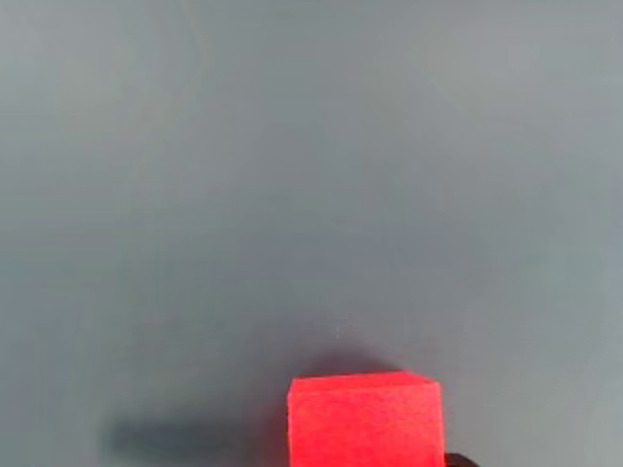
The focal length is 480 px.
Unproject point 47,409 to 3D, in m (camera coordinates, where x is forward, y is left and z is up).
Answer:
(0.136, 0.073, -0.050)

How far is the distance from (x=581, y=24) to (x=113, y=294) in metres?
0.173

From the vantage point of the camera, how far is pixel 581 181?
151 millimetres

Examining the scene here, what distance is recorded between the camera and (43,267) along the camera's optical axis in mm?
144

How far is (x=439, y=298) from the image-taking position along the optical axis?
0.143 metres

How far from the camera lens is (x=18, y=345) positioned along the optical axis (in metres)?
0.140

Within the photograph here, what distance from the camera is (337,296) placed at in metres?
0.143

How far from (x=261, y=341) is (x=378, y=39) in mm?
102

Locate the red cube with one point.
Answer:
[368, 464]

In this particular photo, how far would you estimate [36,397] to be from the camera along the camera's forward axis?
0.449ft

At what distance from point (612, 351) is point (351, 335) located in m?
0.082

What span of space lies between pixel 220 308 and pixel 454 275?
0.235ft

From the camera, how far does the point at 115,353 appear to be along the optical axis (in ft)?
0.458

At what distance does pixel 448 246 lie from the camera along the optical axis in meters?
0.146

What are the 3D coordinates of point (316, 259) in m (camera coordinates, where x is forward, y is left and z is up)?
(0.145, -0.002, -0.009)
